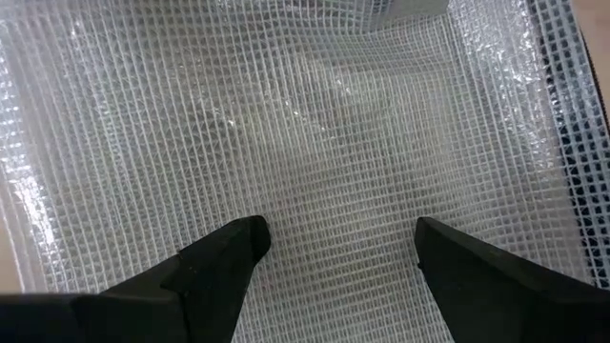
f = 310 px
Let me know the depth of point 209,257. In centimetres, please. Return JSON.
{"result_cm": 7.2}
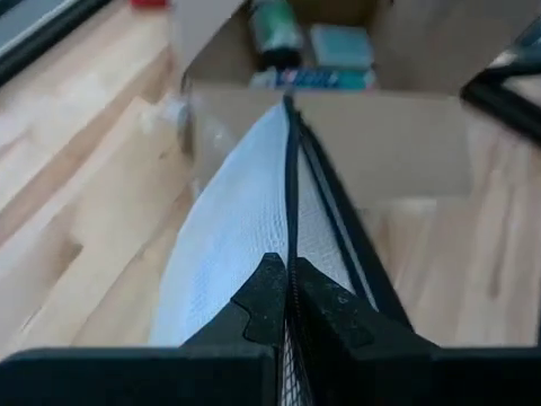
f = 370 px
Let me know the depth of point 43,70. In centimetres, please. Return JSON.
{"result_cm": 43.5}
